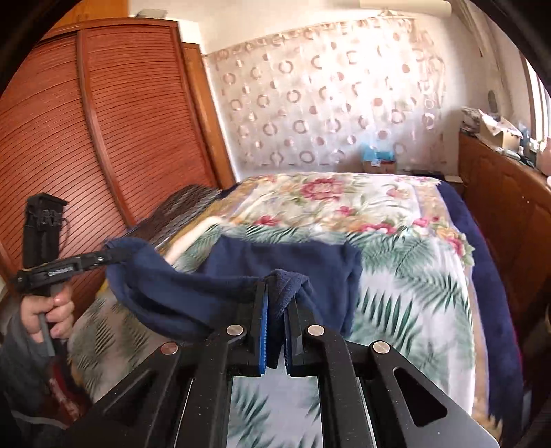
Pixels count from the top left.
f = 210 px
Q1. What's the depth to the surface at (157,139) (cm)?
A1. It's roughly 93.5 cm from the lens.

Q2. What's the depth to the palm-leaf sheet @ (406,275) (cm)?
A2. It's roughly 24.8 cm from the lens.

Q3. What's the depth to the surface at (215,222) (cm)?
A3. It's roughly 48.5 cm from the lens.

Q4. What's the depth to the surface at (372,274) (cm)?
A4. It's roughly 27.0 cm from the lens.

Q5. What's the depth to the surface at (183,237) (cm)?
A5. It's roughly 40.3 cm from the lens.

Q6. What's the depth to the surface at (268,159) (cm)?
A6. It's roughly 217.6 cm from the lens.

